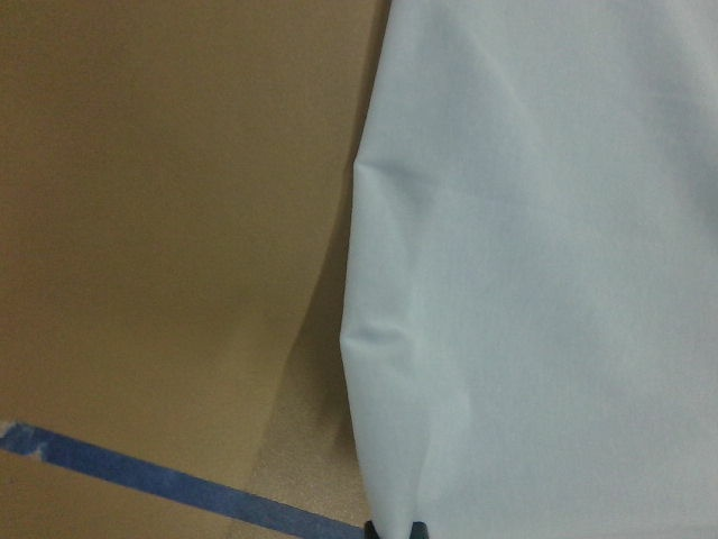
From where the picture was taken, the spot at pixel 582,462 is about 203 millimetres away.
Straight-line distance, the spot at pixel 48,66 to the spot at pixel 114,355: 89 millimetres.
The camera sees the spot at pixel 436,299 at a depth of 187 millimetres.
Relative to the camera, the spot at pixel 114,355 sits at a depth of 165 millimetres.
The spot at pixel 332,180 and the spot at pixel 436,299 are 56 millimetres apart.
